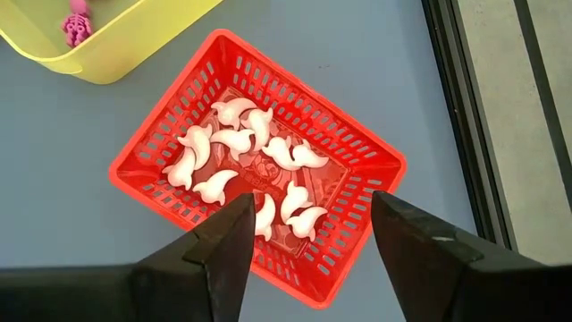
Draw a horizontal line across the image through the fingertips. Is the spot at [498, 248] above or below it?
below
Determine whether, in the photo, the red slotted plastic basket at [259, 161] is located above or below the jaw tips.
above
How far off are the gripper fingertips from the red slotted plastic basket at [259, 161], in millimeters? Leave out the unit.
125
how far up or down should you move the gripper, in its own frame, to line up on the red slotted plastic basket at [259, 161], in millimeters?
25 down
